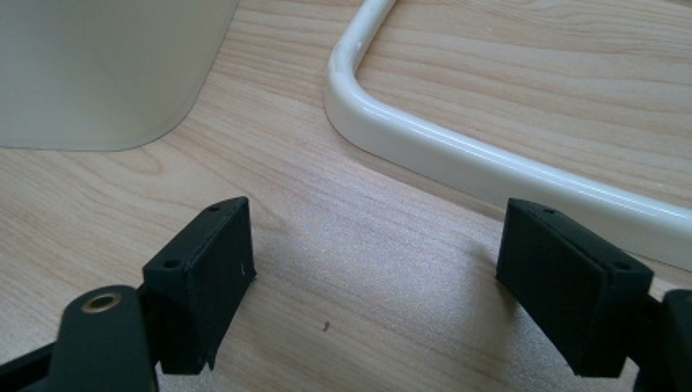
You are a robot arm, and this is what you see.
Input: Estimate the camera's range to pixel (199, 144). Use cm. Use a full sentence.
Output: Pixel (199, 144) sits 12.7 cm from the camera.
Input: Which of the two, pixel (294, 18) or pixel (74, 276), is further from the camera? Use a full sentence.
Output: Between pixel (74, 276) and pixel (294, 18), the one that lies farther from the camera is pixel (294, 18).
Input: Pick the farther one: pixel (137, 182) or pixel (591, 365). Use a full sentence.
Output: Of the pair pixel (137, 182) and pixel (591, 365), the one farther out is pixel (137, 182).
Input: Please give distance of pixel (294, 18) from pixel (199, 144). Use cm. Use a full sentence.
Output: From pixel (294, 18) to pixel (199, 144) it is 7.8 cm.
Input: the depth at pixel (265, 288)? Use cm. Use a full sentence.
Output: Measured from the camera, pixel (265, 288) is 10.2 cm away.
